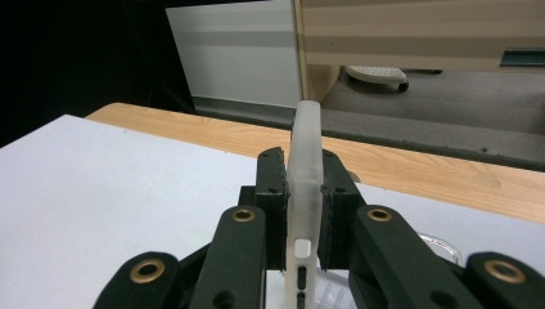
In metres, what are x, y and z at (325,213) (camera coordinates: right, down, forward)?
(0.015, 0.017, 0.078)

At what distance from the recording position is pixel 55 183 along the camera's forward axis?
0.374m

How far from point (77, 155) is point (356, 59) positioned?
115.5cm

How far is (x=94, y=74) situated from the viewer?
4.268 feet

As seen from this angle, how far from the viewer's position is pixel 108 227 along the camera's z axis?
29.5 cm

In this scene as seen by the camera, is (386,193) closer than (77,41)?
Yes

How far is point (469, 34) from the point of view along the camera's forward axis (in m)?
0.996

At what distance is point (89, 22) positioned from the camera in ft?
4.059

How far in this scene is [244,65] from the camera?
1517 mm

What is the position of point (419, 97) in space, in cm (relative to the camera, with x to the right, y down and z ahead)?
(84.3, -32.4, 158.6)

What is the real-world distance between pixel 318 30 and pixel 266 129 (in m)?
0.995

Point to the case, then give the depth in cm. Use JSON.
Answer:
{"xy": [303, 184], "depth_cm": 8.0}

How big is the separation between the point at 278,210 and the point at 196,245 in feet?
0.683

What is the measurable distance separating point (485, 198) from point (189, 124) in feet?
1.406

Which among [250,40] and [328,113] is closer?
[250,40]

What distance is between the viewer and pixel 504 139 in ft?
3.980

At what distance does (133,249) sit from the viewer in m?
0.268

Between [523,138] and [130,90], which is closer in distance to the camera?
[523,138]
